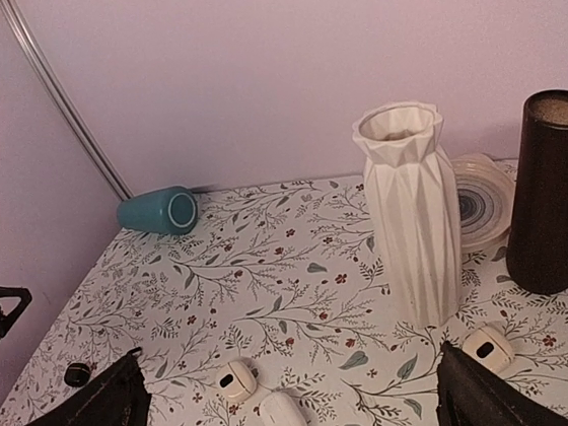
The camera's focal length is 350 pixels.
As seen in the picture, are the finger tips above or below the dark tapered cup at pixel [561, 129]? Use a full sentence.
The finger tips appear below the dark tapered cup at pixel [561, 129] in the picture.
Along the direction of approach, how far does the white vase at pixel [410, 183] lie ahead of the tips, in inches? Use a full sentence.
Measured along the approach axis, the fingertips are short of the white vase at pixel [410, 183] by 6.2 inches.
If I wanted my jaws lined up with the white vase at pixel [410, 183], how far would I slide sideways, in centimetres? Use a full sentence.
The left/right displacement of the white vase at pixel [410, 183] relative to the tool tip is 8.8 centimetres to the right.
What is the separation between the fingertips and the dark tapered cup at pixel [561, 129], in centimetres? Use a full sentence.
The dark tapered cup at pixel [561, 129] is located 26.1 centimetres from the end effector's fingertips.
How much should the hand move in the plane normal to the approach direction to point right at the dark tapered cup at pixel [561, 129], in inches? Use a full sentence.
The in-plane displacement from the gripper axis to the dark tapered cup at pixel [561, 129] amounts to 8.3 inches to the right and 1.9 inches up.
